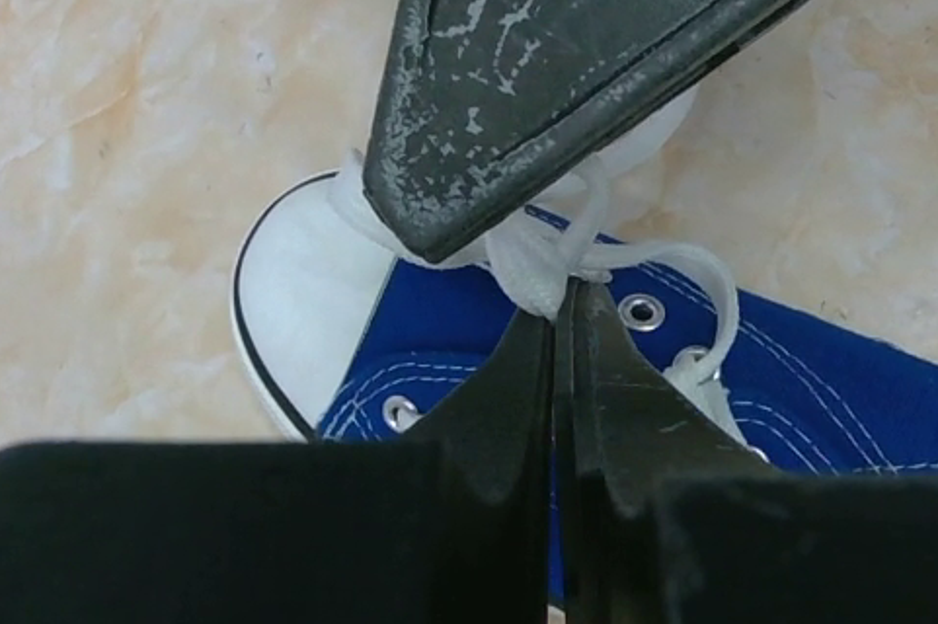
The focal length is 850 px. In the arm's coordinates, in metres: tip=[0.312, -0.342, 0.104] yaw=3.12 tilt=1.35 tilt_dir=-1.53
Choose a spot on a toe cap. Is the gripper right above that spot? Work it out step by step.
Toe cap: at (305, 289)
Spot straight below the gripper: (569, 304)
Error right in the image ≈ -0.080 m
Error up in the image ≈ 0.025 m
Image right, in the arm's axes = (cos(yaw), sin(yaw)) = (cos(3.12), sin(3.12)) = (-1.000, 0.022)
Image up, in the arm's axes = (-sin(yaw), cos(yaw)) = (-0.022, -1.000)
Move = error right × image right + error up × image up = -0.080 × (-1.000, 0.022) + 0.025 × (-0.022, -1.000) = (0.079, -0.027) m
Goal = tip + move = (0.312, -0.342) + (0.079, -0.027) = (0.391, -0.369) m
Distance to move = √(0.079² + (-0.027)²) = 0.083 m
Lined up (within 0.02 m)? 0.083 ≥ 0.02, so no
